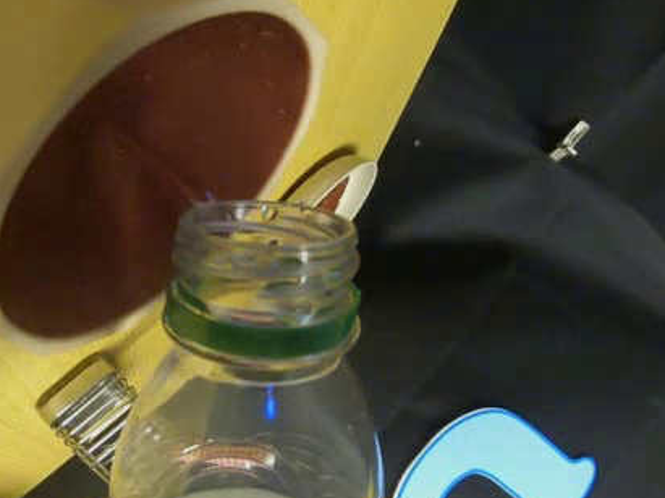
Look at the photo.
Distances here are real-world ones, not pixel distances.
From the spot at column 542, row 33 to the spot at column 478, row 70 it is 6 inches.
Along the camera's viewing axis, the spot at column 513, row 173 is 39 inches out.
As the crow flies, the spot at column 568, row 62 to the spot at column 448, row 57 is 9 inches.
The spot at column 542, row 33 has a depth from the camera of 34 inches.
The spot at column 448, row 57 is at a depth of 39 inches.
